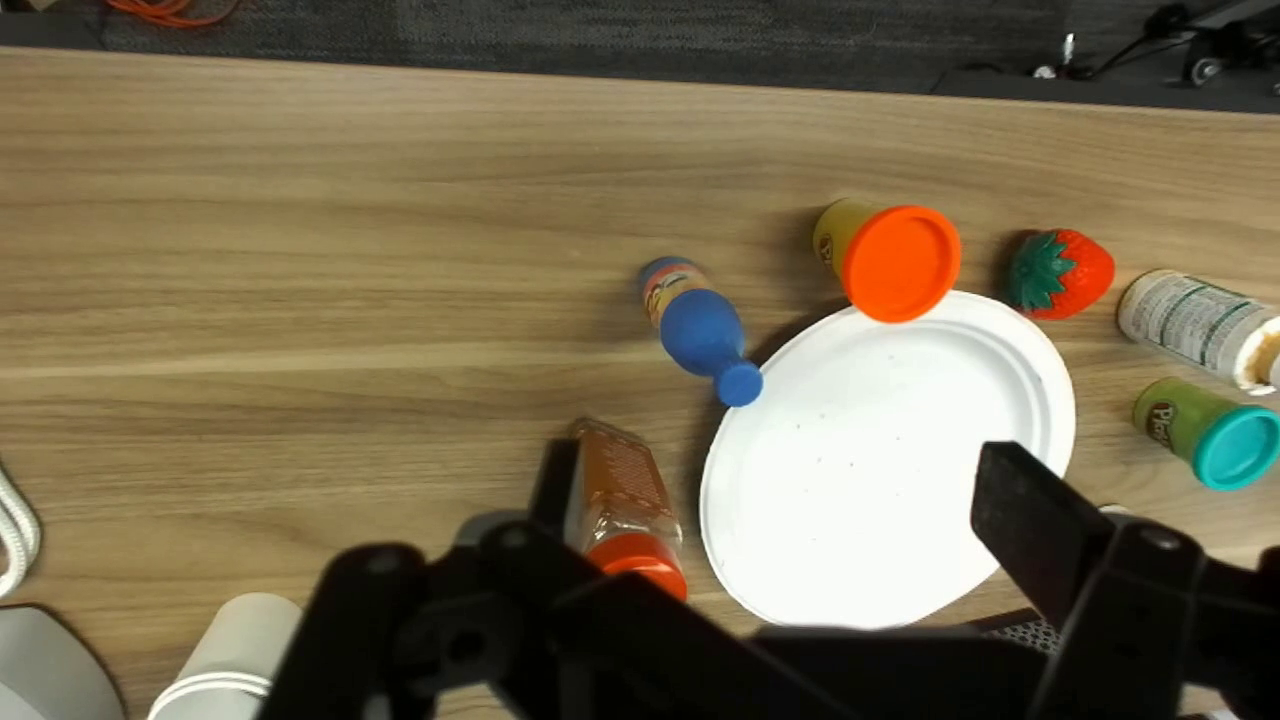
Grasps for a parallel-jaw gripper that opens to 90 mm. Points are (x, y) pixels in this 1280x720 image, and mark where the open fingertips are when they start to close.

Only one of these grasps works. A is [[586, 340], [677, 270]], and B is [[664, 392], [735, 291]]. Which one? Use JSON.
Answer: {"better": "B", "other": "misses"}

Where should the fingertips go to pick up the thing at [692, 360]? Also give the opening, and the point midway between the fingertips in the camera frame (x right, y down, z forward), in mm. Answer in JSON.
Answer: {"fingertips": [[666, 375], [756, 312]], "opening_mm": 42, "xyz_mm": [26, -8, 279]}

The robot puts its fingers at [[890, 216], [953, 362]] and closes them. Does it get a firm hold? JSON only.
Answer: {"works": false, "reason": "finger_hits_object"}

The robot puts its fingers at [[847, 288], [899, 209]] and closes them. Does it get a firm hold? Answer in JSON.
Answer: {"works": false, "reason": "too_narrow"}

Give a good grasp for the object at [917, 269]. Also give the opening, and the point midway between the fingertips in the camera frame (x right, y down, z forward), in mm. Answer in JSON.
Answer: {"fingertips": [[830, 317], [918, 177]], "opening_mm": 73, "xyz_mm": [105, -53, 336]}

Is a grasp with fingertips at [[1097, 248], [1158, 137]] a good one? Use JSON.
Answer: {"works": false, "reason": "finger_hits_object"}

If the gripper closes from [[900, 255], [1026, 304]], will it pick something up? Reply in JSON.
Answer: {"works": false, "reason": "finger_hits_object"}

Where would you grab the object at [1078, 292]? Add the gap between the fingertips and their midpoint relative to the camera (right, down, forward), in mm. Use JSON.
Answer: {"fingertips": [[1003, 323], [1072, 207]], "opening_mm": 65, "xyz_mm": [200, -49, 374]}

